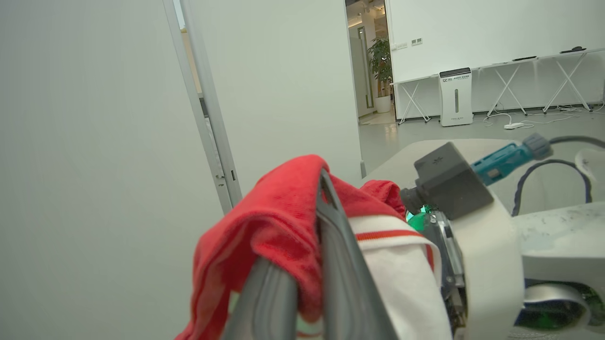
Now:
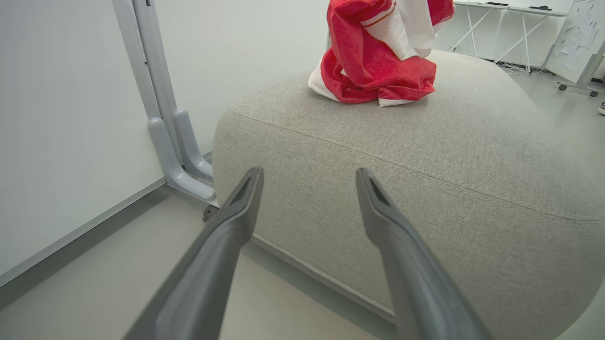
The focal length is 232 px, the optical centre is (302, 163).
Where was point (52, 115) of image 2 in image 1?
[183, 264]
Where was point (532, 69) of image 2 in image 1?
[592, 106]
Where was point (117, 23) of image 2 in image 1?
[217, 198]
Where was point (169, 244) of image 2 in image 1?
out of view
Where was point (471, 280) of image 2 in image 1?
out of view
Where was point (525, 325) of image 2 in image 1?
out of view
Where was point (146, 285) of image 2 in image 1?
out of view
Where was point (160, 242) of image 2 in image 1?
out of view
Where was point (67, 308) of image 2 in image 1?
out of view
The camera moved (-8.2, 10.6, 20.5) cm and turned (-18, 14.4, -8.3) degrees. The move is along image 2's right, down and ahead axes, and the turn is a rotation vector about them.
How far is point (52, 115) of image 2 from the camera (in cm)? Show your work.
Match in image 1: (183, 264)
Lens distortion: too large to triangulate
Depth by eye ≈ 36.7 cm
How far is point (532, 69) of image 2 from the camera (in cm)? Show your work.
Match in image 1: (592, 106)
Lens distortion: too large to triangulate
Depth by eye ≈ 277.2 cm
